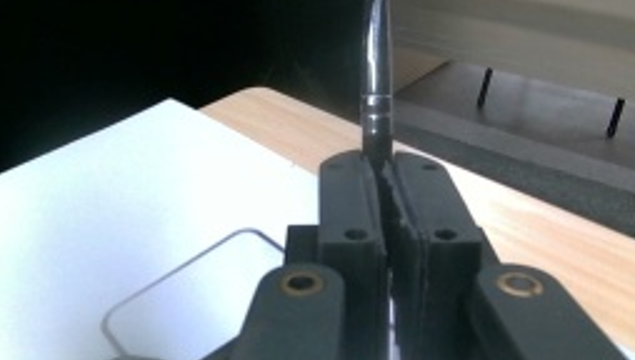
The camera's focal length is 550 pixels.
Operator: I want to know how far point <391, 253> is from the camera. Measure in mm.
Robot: 90 millimetres
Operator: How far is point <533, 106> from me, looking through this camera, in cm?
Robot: 177.2 centimetres
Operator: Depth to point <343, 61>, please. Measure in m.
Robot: 1.167 metres
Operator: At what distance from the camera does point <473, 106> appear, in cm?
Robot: 182.1 centimetres
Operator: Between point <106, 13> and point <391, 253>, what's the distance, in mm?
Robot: 773 millimetres
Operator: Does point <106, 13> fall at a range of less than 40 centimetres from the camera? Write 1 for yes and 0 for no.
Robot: 0
